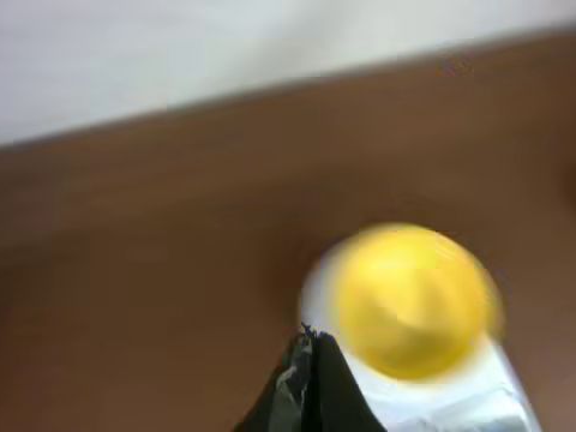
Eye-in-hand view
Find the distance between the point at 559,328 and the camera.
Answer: I'd say 0.336 meters.
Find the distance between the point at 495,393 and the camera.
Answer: I'd say 0.299 meters.
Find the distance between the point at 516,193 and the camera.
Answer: I'd say 0.409 meters.
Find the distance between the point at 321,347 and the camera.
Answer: I'd say 0.083 meters.
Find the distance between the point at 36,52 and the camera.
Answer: I'd say 0.425 meters.
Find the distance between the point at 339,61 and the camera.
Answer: I'd say 0.521 meters.
